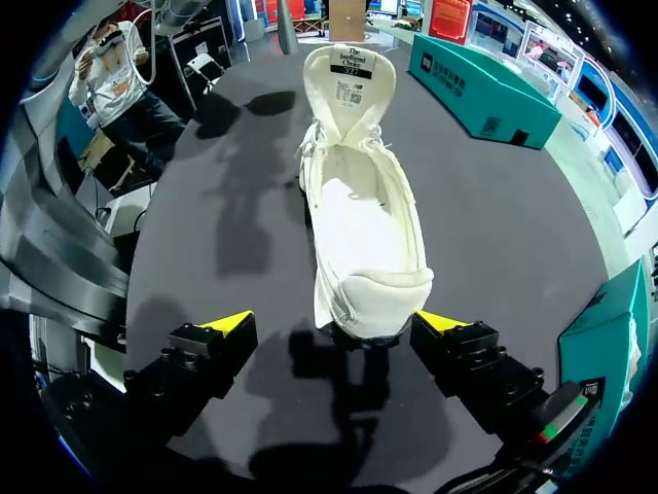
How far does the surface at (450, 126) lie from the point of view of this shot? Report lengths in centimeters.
35.8 cm
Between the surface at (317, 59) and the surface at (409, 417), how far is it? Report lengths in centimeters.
32.9 cm
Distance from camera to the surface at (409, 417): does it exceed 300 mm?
Nope
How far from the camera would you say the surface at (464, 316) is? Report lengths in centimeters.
19.6 cm
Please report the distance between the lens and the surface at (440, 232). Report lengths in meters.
0.244 m
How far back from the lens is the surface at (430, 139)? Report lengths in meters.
0.330 m
